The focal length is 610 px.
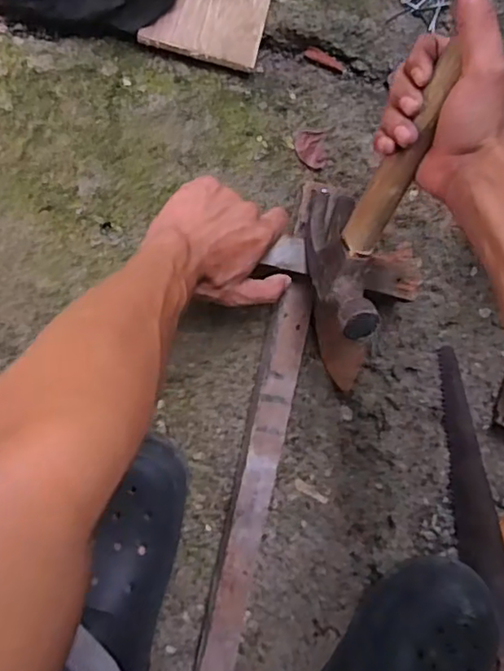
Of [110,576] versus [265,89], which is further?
[265,89]

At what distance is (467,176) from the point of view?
14.71 inches

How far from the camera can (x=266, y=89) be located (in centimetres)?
55.6

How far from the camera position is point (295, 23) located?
55.2 centimetres

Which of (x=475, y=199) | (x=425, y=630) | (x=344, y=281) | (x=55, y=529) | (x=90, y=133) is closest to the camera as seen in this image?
(x=55, y=529)

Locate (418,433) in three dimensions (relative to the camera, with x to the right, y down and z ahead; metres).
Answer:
(0.163, 0.092, 0.626)

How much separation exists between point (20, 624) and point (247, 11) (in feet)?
1.69

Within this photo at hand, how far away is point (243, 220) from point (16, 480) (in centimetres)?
30.6

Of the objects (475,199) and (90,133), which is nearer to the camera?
(475,199)

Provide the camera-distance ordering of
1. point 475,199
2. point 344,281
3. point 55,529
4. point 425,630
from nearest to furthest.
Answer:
point 55,529, point 475,199, point 344,281, point 425,630

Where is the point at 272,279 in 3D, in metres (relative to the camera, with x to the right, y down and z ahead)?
(0.017, -0.050, 0.513)

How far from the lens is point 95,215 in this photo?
0.53 metres

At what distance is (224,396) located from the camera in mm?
577

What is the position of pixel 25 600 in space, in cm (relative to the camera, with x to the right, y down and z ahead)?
(-6.8, 7.8, 19.4)

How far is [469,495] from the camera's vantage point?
64.2 cm

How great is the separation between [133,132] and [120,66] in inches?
2.52

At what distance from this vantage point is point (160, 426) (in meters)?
0.56

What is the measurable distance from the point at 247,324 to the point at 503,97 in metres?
0.31

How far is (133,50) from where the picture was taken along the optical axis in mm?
530

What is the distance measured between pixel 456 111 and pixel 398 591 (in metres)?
0.42

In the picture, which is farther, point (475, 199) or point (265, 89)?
point (265, 89)

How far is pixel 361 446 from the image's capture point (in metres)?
0.63

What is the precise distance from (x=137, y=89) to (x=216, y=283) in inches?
8.08
